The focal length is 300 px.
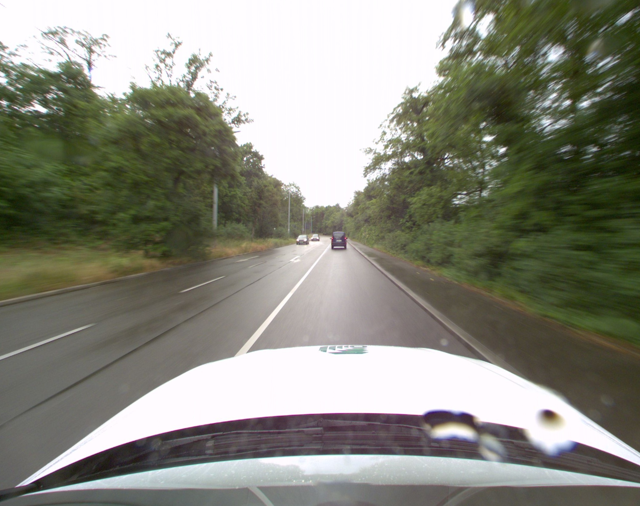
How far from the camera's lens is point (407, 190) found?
19.8 meters

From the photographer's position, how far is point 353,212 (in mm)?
66694

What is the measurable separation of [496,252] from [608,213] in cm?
338

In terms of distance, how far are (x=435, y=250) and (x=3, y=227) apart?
1915cm

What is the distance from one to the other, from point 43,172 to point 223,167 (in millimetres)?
8458

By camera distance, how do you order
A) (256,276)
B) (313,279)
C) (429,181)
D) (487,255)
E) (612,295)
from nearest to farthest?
(612,295) < (487,255) < (313,279) < (256,276) < (429,181)

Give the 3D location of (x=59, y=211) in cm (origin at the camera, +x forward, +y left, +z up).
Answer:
(1745, 1452, 234)

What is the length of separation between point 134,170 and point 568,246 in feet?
47.1

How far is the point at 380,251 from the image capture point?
23.7 meters

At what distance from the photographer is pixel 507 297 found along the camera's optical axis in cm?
633

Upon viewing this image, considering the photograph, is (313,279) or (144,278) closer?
(313,279)

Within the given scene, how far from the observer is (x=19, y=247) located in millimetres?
14709

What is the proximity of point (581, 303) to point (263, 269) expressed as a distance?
11.2 m

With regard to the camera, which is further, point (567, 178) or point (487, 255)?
point (487, 255)

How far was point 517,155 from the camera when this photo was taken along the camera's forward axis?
712cm

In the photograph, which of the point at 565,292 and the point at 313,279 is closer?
the point at 565,292

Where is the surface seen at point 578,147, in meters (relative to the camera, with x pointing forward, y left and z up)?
(5.65, -5.37, 2.15)

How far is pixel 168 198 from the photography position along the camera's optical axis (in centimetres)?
1370

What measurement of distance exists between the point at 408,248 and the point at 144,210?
1281cm

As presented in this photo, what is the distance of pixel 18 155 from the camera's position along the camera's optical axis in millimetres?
16617

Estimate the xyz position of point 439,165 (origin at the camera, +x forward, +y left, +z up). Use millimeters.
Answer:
(18511, -7846, 5678)

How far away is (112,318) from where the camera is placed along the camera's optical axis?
5876 millimetres

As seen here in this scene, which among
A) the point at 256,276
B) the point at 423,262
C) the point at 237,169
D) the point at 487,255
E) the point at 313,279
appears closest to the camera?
the point at 487,255
